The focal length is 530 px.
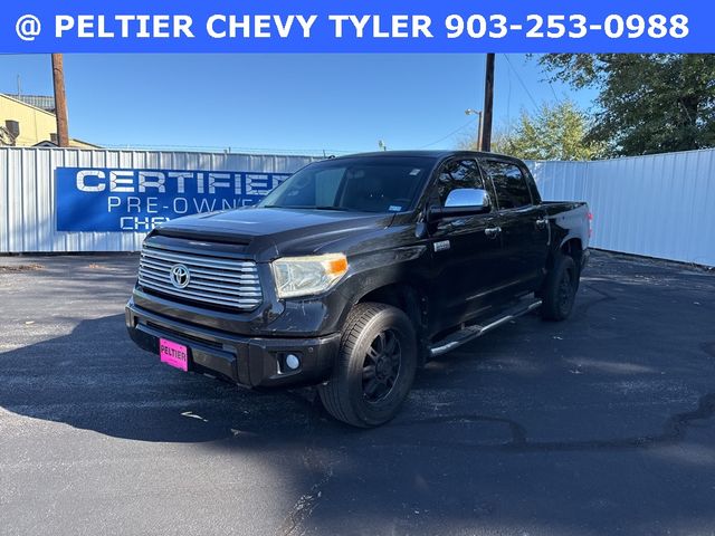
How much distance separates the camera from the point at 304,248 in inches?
129

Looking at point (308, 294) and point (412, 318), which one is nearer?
point (308, 294)

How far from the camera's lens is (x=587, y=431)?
373 cm

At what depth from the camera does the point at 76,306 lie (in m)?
7.68

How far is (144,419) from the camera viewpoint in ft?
12.6

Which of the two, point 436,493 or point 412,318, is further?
point 412,318

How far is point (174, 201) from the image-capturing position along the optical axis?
14.4m

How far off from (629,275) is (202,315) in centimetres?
1050

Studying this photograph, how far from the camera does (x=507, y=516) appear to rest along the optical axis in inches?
108

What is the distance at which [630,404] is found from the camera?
421cm

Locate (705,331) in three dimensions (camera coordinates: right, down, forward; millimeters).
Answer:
(4334, 786, 6590)

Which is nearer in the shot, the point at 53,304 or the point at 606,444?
the point at 606,444

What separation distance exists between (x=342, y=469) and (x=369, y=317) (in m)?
0.95

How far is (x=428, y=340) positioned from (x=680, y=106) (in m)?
18.2

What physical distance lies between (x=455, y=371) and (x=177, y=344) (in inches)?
103

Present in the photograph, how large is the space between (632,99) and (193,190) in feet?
50.1

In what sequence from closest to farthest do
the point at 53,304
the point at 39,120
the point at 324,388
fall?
the point at 324,388 < the point at 53,304 < the point at 39,120

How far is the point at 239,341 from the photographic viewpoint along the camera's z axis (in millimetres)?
3191

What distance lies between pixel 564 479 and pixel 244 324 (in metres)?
2.11

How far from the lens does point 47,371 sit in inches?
191

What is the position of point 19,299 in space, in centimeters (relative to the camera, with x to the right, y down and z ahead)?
(-520, 49, 815)

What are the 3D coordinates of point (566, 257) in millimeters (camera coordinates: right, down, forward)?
(2629, -133, 6641)

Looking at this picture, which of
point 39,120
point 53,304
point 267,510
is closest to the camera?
point 267,510
